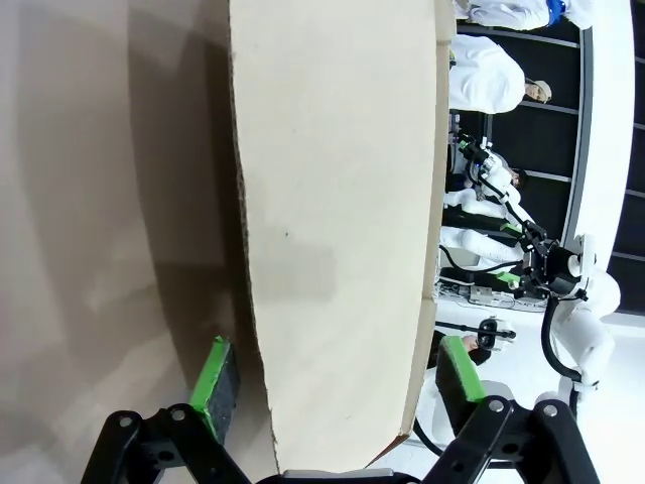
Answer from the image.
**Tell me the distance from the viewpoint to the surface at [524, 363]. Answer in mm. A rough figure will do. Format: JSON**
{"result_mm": 3653}

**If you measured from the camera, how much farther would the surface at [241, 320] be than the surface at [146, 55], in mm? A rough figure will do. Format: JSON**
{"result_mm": 99}

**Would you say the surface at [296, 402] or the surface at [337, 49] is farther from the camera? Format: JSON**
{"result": "surface at [296, 402]"}

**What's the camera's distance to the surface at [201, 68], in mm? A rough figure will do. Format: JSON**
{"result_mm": 154}

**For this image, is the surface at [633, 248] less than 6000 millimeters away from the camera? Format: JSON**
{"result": true}

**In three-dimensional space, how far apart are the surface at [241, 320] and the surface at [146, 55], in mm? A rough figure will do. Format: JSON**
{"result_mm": 159}

